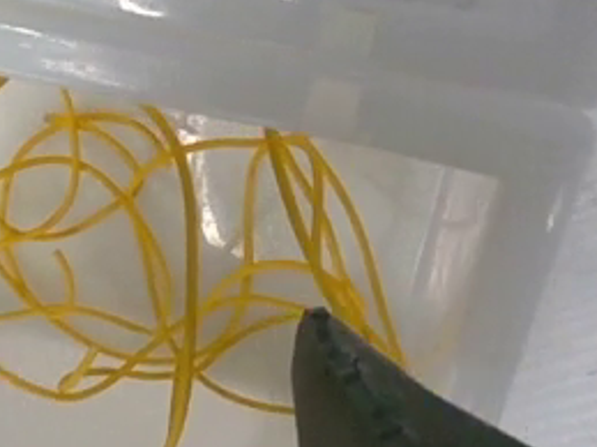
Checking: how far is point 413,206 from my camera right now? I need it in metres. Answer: 0.228 metres
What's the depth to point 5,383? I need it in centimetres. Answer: 25.0 centimetres
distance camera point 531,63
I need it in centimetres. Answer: 13.5 centimetres
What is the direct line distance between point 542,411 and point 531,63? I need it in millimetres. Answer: 133 millimetres
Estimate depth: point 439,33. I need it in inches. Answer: 5.3 inches
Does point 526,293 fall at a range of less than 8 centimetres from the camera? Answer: No
